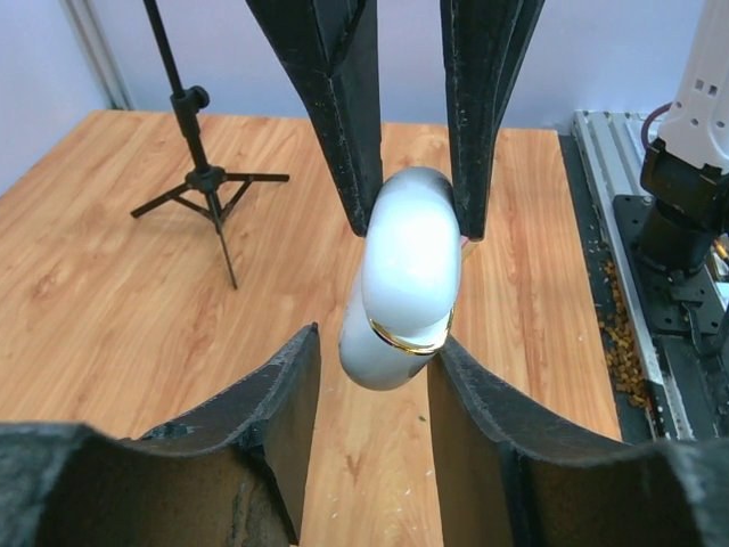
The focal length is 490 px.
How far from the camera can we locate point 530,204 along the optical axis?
0.575 metres

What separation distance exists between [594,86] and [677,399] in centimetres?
48.3

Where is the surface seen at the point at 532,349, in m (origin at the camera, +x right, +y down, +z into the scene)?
(0.150, 0.068, 0.434)

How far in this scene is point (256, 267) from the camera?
0.523 metres

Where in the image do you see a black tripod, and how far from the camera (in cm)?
(205, 184), 51.9 cm

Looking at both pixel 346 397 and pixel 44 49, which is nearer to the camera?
pixel 346 397

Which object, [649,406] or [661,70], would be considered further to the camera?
[661,70]

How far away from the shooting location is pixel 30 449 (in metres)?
0.033

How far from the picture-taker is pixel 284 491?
9.0 centimetres

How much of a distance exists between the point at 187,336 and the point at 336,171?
38.6 cm

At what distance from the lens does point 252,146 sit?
69.0cm

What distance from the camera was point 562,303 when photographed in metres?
0.469

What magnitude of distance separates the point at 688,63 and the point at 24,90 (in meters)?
0.756

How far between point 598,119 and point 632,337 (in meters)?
0.392

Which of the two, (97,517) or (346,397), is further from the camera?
(346,397)

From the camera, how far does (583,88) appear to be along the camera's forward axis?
0.697 metres

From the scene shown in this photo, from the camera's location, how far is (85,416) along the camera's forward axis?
40.9 cm

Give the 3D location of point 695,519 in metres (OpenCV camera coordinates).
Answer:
(0.022, 0.016, 0.031)
